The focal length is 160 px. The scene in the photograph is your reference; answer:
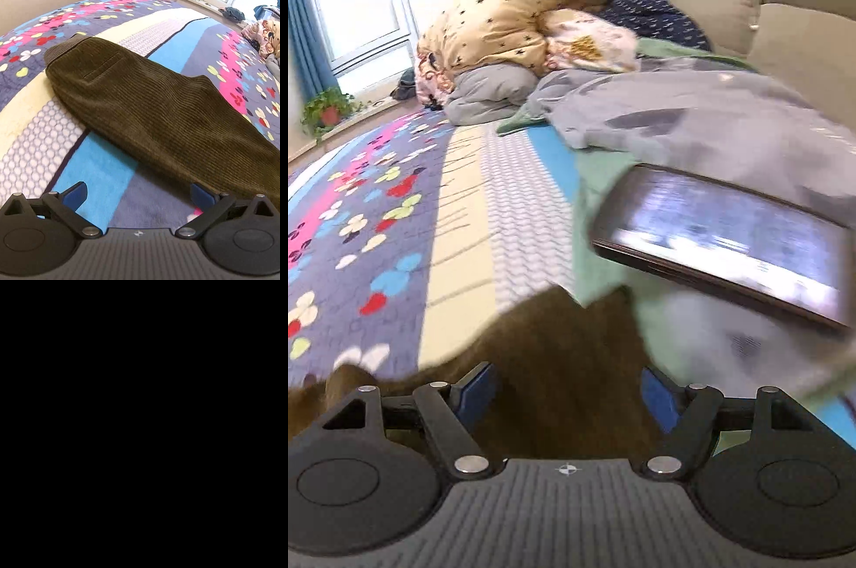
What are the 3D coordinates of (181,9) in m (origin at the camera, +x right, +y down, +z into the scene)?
(0.331, -1.036, 0.953)

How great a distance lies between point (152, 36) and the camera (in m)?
0.514

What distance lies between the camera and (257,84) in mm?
567

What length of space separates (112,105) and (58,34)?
41.5 centimetres

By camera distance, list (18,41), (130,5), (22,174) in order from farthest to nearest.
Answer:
(130,5) > (18,41) > (22,174)

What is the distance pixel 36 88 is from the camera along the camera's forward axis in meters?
0.284

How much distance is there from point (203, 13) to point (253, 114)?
174.2cm

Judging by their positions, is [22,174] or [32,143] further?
[32,143]

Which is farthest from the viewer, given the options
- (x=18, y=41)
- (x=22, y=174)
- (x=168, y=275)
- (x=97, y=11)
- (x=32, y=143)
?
(x=97, y=11)

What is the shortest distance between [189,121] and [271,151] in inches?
9.83

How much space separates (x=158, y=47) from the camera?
46.6cm

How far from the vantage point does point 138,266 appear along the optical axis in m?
0.041

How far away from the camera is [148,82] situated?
0.311 m

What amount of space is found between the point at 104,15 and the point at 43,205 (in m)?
0.783

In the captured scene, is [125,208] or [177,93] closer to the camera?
[125,208]

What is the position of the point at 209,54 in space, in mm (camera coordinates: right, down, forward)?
(280, -347, 550)

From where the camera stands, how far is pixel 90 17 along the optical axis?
534 mm

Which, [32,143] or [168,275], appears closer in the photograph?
[168,275]

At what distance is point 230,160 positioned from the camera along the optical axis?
286mm

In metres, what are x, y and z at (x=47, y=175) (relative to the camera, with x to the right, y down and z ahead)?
(-0.137, 0.053, 0.212)

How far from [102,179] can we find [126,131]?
3.25 inches

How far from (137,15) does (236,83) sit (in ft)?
1.834

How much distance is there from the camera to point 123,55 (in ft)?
1.014
